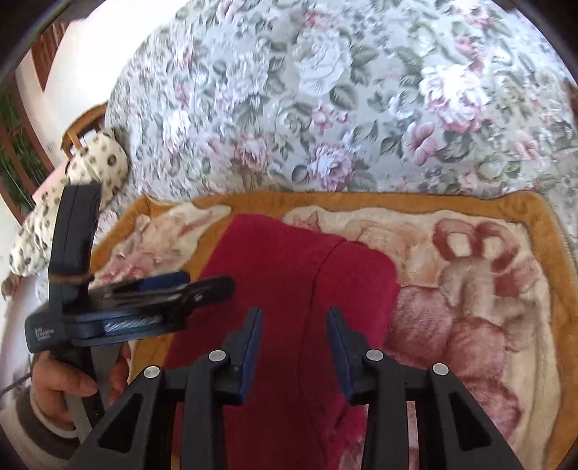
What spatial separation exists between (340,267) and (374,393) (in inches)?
4.52

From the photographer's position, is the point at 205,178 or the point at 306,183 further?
the point at 205,178

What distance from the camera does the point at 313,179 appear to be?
14.93 inches

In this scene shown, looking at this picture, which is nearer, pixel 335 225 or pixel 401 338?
pixel 401 338

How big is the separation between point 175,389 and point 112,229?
67.8 centimetres

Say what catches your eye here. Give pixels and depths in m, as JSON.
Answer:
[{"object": "flowered bed cover", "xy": [325, 109], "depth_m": 0.303}]

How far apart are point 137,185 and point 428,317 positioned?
80.3cm

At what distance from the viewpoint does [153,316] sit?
0.335 feet

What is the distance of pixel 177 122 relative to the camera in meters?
0.43

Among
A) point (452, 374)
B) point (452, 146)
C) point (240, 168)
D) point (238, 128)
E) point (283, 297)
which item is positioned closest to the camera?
point (452, 374)

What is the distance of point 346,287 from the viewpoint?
15.8cm

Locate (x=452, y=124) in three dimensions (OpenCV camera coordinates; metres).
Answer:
(0.244, -0.199, 0.225)

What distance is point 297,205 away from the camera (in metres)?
0.38

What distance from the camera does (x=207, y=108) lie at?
15.40 inches

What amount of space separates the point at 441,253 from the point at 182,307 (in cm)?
26.4

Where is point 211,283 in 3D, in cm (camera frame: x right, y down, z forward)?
(-5.8, 2.0, 15.7)

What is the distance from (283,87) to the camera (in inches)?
12.30

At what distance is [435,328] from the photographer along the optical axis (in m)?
0.17
